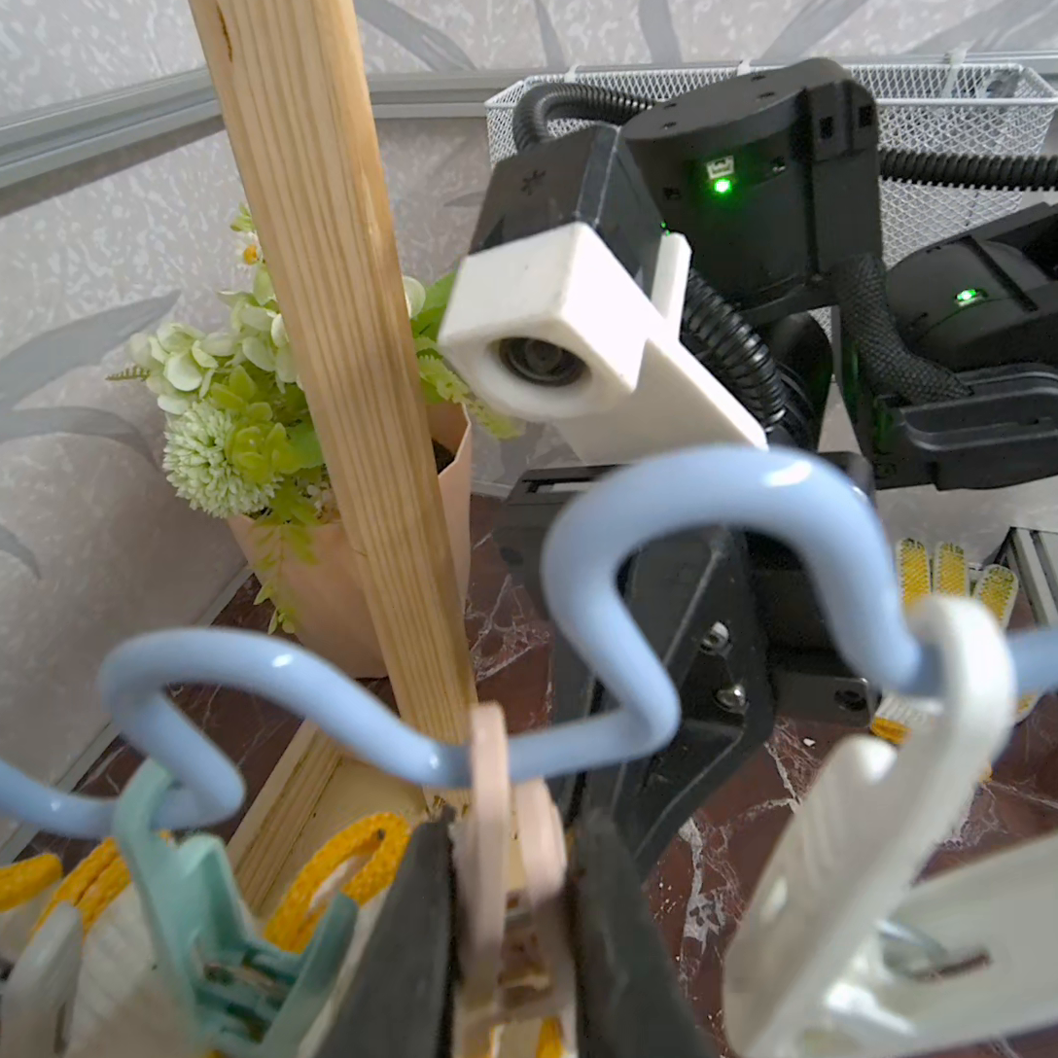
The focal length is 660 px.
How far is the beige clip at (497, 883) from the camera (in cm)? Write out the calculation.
Physical size ≈ 1.3 cm
Endpoints: (458, 883), (565, 883)
Apparent size = 565 − 458 = 107 px
Distance = focal length × physical size ÷ apparent size = 660 × 1.3 ÷ 107 = 8.0 cm
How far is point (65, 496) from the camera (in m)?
0.508
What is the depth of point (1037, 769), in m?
0.459
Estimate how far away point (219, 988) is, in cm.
10.0
